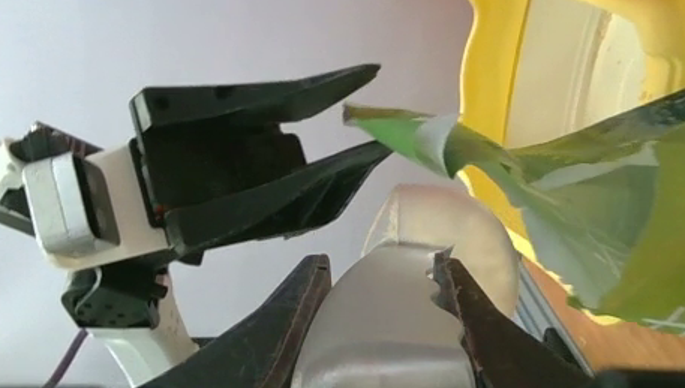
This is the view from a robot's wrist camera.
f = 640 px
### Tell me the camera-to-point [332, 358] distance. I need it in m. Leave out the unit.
0.085

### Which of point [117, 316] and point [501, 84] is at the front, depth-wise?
point [117, 316]

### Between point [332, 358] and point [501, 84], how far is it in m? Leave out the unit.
0.703

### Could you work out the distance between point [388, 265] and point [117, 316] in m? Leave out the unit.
0.381

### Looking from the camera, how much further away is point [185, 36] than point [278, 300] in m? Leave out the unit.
0.738

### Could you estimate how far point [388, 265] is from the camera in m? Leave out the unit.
0.135

